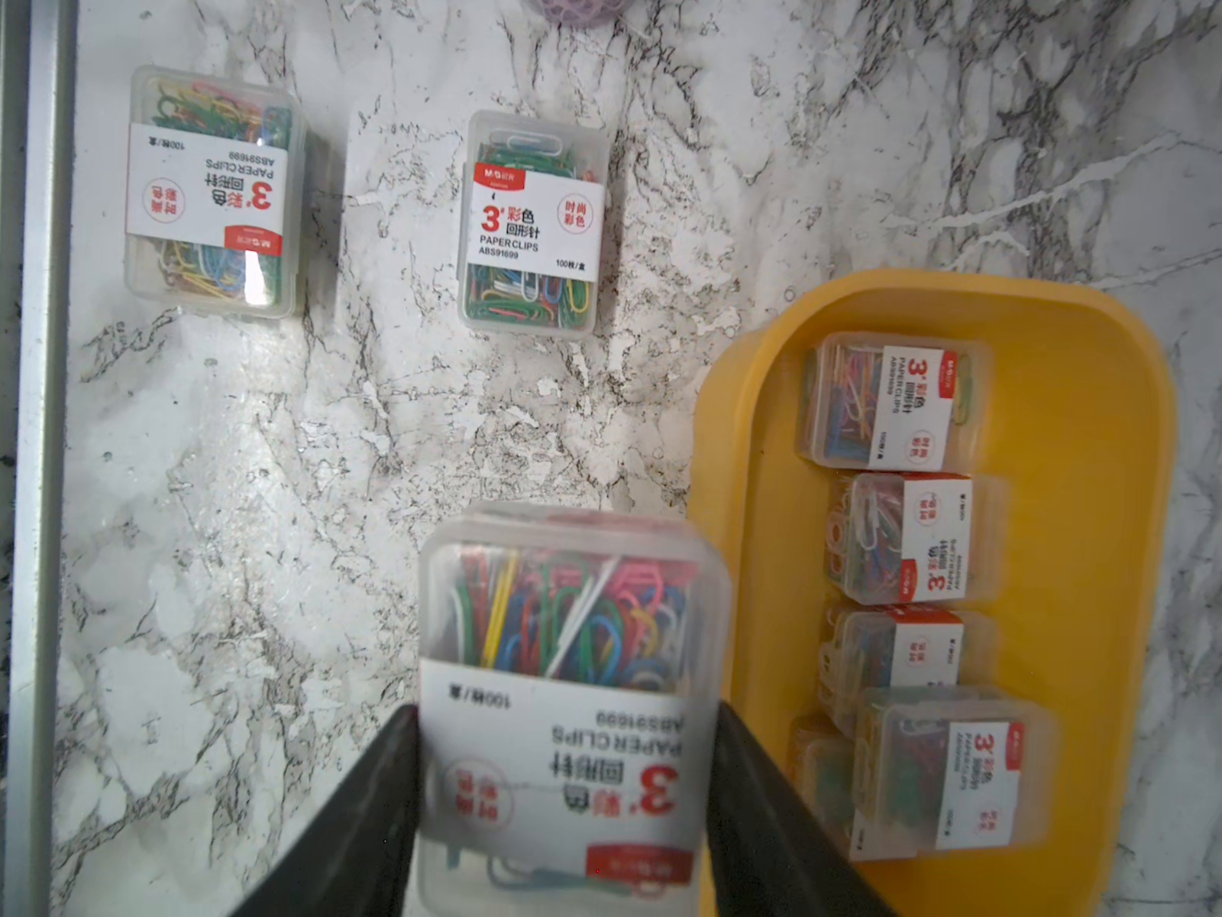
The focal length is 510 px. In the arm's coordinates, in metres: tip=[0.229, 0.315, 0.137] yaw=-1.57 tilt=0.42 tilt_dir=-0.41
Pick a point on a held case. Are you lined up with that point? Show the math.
Held case: at (563, 621)
Spot straight below the gripper: (567, 738)
Error right in the image: about -0.003 m
Error up in the image: about 0.026 m
Image right, in the arm's axes = (cos(yaw), sin(yaw)) = (cos(-1.57), sin(-1.57)) = (0.001, -1.000)
Image up, in the arm's axes = (-sin(yaw), cos(yaw)) = (1.000, 0.001)
Move = error right * image right + error up * image up = -0.003 * (0.001, -1.000) + 0.026 * (1.000, 0.001) = (0.026, 0.003) m
Goal = tip + move = (0.229, 0.315) + (0.026, 0.003) = (0.255, 0.318) m
Length of the move = sqrt(0.026^2 + 0.003^2) = 0.026 m
Lined up (within 0.02 m)? 0.026 >= 0.02, so no
